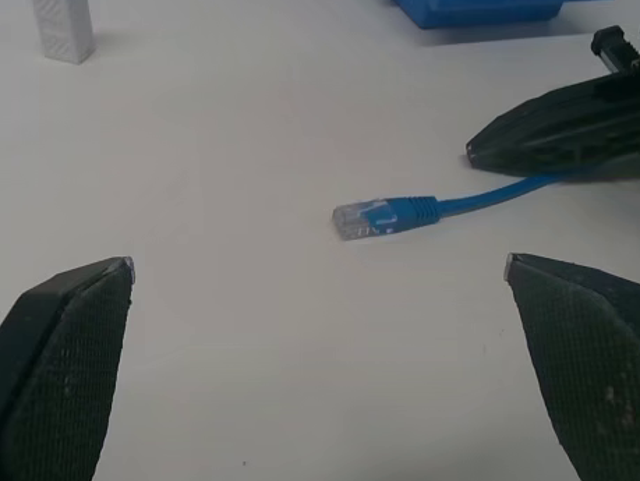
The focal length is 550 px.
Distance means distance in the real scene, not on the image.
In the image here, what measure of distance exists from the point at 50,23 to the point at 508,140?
20.3 cm

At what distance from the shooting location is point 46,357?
2.54 inches

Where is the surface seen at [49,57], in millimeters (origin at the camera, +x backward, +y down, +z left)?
(-248, -87, 128)

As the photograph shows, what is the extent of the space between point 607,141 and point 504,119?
0.040m

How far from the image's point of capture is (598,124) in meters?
0.218

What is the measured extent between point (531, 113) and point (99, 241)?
173mm

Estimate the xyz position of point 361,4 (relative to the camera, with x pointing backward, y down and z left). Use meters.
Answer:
(-0.331, -0.143, -0.025)

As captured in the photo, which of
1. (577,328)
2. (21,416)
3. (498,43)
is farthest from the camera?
(498,43)

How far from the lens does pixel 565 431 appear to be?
0.087 meters

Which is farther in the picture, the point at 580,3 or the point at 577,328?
the point at 580,3

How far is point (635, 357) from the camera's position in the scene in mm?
71

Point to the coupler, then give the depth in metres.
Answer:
[62,16], 0.229 metres

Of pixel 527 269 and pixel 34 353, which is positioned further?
pixel 527 269

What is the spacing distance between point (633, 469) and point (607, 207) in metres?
0.187

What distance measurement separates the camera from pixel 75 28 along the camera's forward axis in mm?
236

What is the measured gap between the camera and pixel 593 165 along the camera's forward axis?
252mm

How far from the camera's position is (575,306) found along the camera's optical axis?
8.4cm

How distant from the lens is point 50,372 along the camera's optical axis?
65 mm
